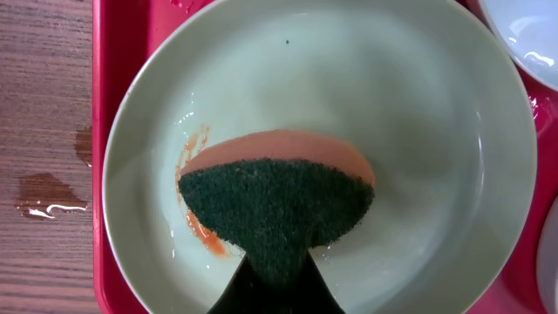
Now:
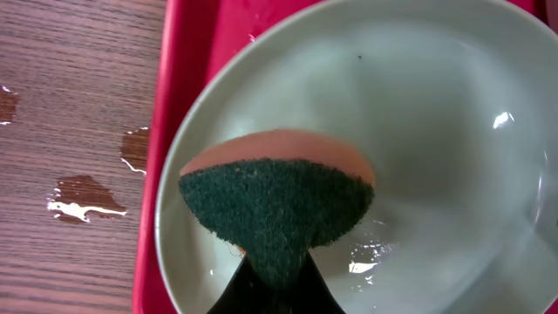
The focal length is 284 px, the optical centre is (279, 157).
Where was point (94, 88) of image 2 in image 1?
[45, 90]
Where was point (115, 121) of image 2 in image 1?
[68, 120]
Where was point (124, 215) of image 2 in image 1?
[85, 209]
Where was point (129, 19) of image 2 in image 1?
[69, 24]
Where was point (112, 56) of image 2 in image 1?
[58, 59]
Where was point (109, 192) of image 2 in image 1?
[69, 188]
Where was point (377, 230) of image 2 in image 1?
hidden
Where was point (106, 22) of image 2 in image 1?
[49, 28]
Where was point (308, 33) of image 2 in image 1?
[230, 22]
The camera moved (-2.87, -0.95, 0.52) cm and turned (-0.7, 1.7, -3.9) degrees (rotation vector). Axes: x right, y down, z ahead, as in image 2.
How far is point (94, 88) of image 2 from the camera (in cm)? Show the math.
In image 1: (45, 90)
Lens distortion: small
Corrected for the turn = (45, 90) rotated by (0.7, -1.7, 3.9) degrees = (35, 68)
Disparity in x = 35 − 94 = -59 px
Pixels from centre = 35 − 279 = -244 px
Depth = (focal length × move right − pixels from centre × move ahead) / disparity = (284 × (-2.87) − (-244) × 0.52) / (-59) = (-815.08 − (-126.88)) / (-59) = -688.2 / (-59) = 11.7 cm
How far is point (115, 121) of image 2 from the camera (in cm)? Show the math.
In image 1: (68, 120)
Lens distortion: small
Corrected for the turn = (68, 120) rotated by (0.7, -1.7, 3.9) degrees = (57, 101)
Disparity in x = 57 − 115 = -58 px
Pixels from centre = 57 − 279 = -222 px
Depth = (focal length × move right − pixels from centre × move ahead) / disparity = (284 × (-2.87) − (-222) × 0.52) / (-58) = (-815.08 − (-115.44)) / (-58) = -699.64 / (-58) = 12.1 cm
